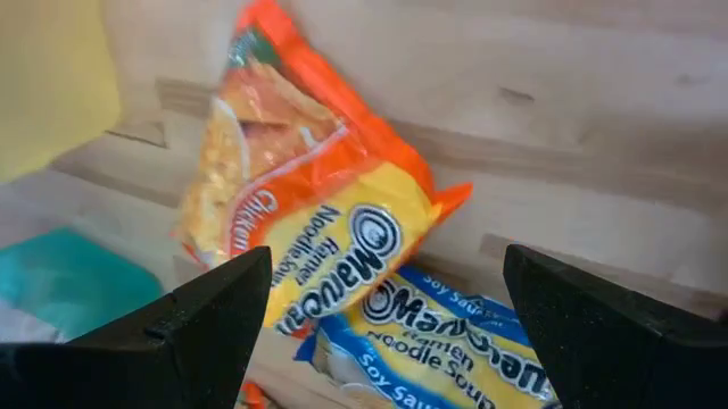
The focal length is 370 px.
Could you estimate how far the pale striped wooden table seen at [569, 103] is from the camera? 0.129 metres.
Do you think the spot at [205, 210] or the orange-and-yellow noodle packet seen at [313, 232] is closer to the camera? The orange-and-yellow noodle packet seen at [313, 232].
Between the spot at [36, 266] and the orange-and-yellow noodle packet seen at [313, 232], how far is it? 0.246 metres.
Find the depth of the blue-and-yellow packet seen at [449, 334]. 0.169 metres.
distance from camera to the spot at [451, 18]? 0.131 metres.
